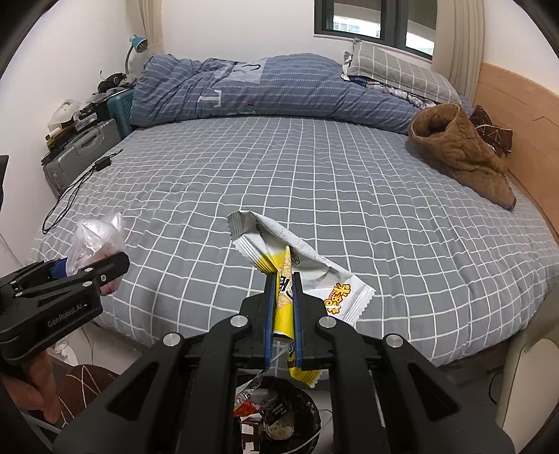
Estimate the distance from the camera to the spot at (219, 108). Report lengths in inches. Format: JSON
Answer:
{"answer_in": 34.1}
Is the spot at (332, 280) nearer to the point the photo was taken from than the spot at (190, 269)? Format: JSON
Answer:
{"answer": true}
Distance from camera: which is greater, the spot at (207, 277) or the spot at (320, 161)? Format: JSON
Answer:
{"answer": "spot at (320, 161)"}
